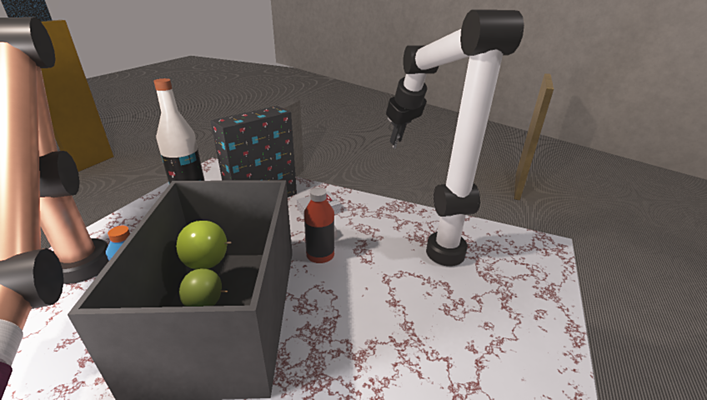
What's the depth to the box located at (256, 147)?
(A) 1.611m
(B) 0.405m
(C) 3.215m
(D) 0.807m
(D) 0.807m
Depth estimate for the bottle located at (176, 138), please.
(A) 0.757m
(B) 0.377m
(A) 0.757m
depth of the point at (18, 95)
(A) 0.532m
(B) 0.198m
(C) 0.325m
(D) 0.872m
(A) 0.532m
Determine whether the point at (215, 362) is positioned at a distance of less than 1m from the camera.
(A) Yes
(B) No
(A) Yes
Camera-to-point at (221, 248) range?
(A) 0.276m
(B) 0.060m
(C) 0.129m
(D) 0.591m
(D) 0.591m
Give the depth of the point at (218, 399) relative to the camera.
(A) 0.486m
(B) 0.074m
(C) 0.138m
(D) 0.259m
(A) 0.486m
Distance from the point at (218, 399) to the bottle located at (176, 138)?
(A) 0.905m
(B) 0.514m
(B) 0.514m
